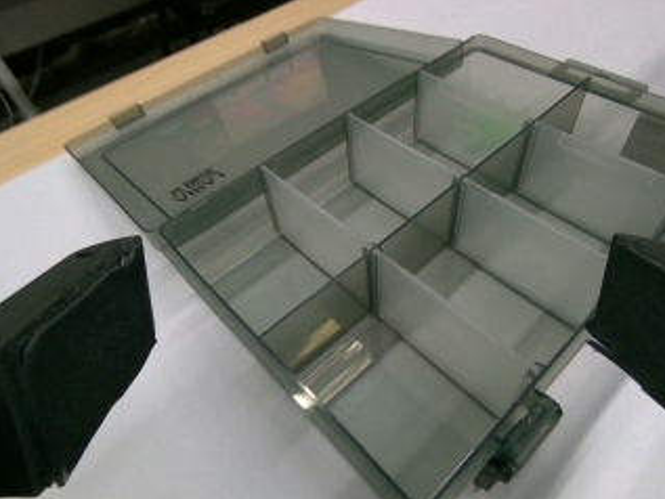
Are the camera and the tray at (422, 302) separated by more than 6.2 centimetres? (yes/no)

yes

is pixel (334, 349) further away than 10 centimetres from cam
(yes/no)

yes

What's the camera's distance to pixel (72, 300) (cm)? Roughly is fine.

That's 7 centimetres.

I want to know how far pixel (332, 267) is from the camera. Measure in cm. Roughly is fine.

The camera is 19 centimetres from pixel (332, 267).

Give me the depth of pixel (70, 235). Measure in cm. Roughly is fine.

Somewhere near 23 centimetres.

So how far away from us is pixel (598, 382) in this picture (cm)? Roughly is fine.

I'd say 16 centimetres.

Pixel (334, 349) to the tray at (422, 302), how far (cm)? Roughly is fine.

My estimate is 5 centimetres.

